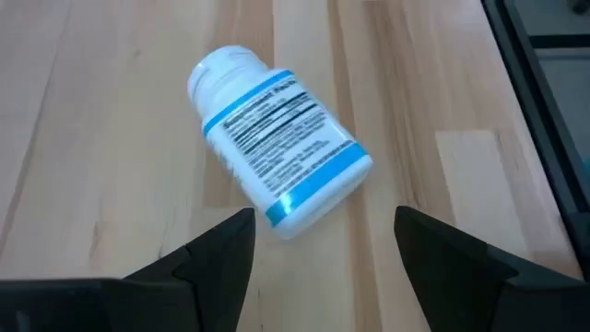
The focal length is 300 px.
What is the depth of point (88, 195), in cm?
14.9
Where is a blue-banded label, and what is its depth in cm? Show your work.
Location: (276, 147)
Edges: (236, 178), (325, 107)
Size in pixels = √((325 − 236)² + (178 − 107)²) = 114 px
Physical size ≈ 4.6 cm
Distance = focal length × physical size ÷ size in pixels = 300 × 4.6 ÷ 114 = 12.1 cm
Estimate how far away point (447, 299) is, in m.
0.075
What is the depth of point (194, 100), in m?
0.134
